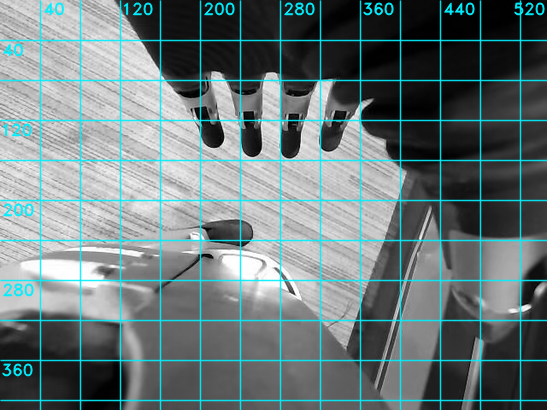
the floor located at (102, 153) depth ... 54.7 cm
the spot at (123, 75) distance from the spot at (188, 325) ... 65.9 cm
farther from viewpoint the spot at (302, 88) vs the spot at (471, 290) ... the spot at (302, 88)
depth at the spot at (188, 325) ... 10.9 cm
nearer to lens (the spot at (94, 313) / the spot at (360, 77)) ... the spot at (360, 77)
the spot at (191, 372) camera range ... 8.4 cm
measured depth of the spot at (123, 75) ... 57.4 cm
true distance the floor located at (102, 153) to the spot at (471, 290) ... 65.4 cm
